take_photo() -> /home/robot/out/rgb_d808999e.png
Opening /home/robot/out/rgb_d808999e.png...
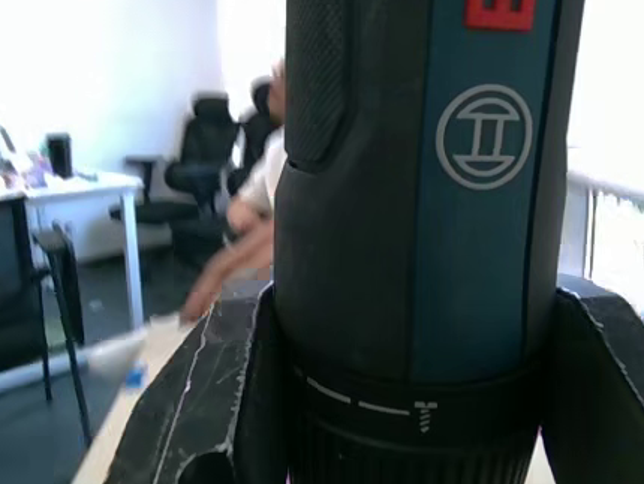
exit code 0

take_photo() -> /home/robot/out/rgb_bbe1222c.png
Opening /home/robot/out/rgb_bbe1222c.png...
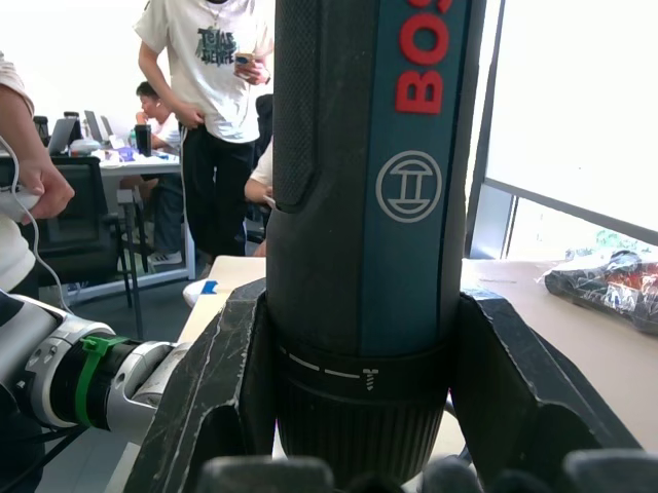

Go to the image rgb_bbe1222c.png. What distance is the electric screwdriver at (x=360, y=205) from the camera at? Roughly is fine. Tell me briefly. Approximately 6 cm.
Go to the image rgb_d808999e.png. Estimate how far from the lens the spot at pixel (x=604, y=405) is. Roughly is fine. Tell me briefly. It's roughly 7 cm from the lens.
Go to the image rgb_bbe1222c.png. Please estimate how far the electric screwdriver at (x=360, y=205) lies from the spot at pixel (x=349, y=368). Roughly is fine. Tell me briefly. That's roughly 3 cm.
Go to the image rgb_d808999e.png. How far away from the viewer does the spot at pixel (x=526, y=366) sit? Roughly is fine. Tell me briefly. Looks like 7 cm.
